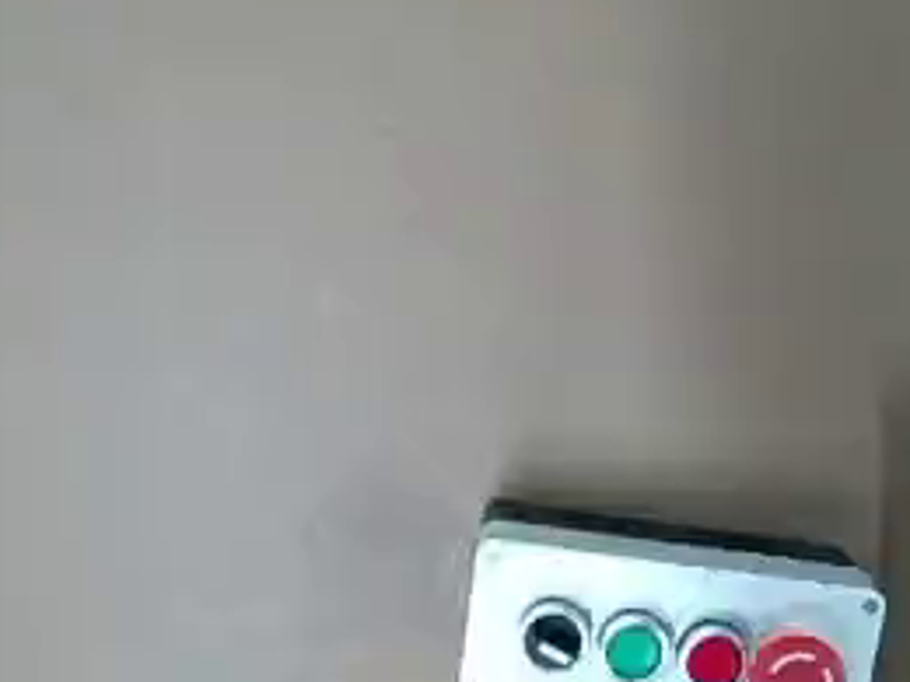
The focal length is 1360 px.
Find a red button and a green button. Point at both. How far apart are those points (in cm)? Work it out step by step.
Red button: at (799, 680), depth ≈ 54.4 cm
Green button: at (635, 645), depth ≈ 55.4 cm
Difference across the image ≈ 6.6 cm
Depth difference = 55.4 - 54.4 = 1.0 cm
Straight-line distance = sqrt(difference across the image^2 + depth difference^2) = sqrt(6.6^2 + 1.0^2) = 6.7 cm
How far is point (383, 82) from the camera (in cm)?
58.3
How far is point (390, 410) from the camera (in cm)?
61.2
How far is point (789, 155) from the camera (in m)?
0.59
